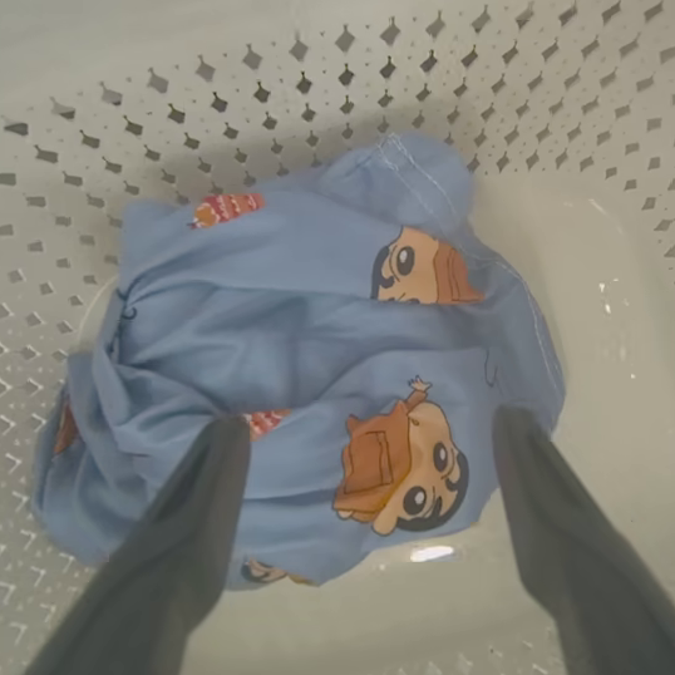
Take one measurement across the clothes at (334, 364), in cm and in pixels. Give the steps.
True span ≈ 17.6 cm
Endpoints: (37, 447), (540, 308)
Apparent span = √((540 − 37)² + (447 − 308)²) = 522 px
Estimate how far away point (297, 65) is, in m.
0.167
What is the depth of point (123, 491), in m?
0.181
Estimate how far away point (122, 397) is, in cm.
17.1
